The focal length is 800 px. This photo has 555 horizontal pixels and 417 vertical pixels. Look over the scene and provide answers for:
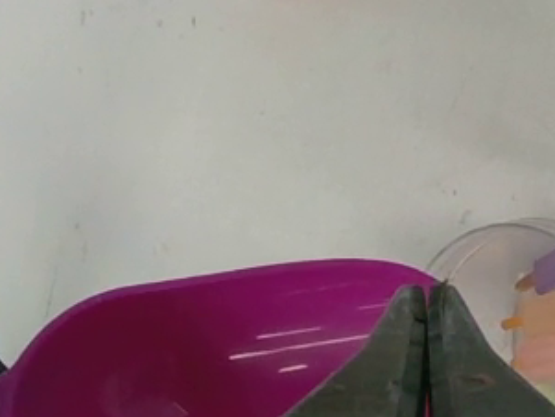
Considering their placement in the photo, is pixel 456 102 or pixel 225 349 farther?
pixel 456 102

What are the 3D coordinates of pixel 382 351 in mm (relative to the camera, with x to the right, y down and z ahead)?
(14, 19, 106)

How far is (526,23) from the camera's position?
29.9 centimetres

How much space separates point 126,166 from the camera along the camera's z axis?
515 mm

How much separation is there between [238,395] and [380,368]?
0.365 feet

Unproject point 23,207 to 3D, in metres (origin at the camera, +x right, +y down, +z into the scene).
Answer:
(-0.179, -0.001, 0.620)

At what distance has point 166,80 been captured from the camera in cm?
49.0

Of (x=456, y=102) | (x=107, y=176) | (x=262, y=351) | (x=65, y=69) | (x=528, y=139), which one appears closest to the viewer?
(x=262, y=351)

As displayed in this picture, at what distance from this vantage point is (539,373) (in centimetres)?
27.3

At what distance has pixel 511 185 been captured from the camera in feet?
0.976

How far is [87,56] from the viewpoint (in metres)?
0.567

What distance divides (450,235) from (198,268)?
17.2cm

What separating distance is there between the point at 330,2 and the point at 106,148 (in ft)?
0.685

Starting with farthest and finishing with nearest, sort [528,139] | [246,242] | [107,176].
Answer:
[107,176]
[246,242]
[528,139]

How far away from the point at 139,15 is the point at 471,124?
0.276m

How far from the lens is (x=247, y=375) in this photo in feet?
0.665

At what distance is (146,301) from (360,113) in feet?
0.613

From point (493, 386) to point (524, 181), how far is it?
21.6cm

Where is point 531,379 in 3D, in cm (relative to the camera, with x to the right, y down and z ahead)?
(9.2, 6.2, 27.6)

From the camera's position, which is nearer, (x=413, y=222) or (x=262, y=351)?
(x=262, y=351)

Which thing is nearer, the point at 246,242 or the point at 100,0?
the point at 246,242

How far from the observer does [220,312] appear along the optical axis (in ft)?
0.655

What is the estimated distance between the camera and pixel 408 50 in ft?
1.133
